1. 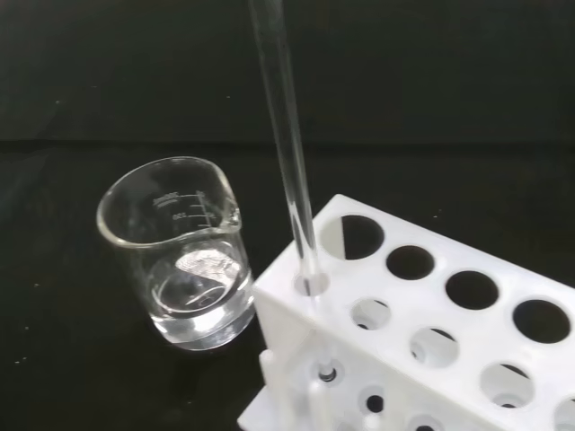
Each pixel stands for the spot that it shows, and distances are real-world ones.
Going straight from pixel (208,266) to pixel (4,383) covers 15.4 cm.
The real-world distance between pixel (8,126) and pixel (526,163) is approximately 46.8 cm.
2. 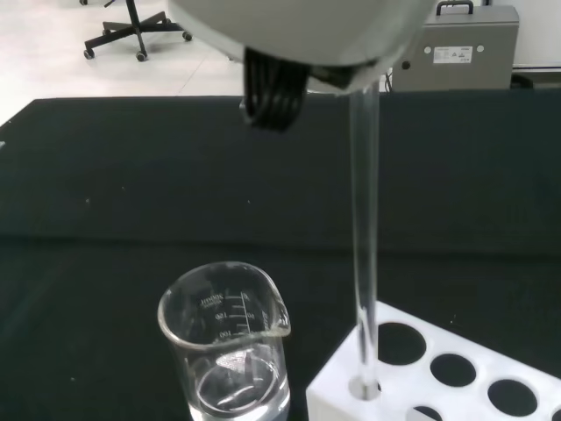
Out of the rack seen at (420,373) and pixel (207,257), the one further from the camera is pixel (207,257).
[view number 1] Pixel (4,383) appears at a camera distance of 33.4 cm.
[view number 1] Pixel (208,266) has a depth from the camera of 29.3 cm.
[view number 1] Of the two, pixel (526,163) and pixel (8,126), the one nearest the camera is pixel (526,163).
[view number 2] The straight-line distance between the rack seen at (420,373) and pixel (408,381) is 0.8 cm.
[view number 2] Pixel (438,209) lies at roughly 51.5 cm from the camera.
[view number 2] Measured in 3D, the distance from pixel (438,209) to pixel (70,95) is 266.4 cm.
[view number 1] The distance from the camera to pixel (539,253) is 34.8 cm.
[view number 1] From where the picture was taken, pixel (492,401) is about 19.8 cm away.
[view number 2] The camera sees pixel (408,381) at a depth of 26.0 cm.
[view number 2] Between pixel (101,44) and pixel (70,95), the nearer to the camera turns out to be pixel (70,95).
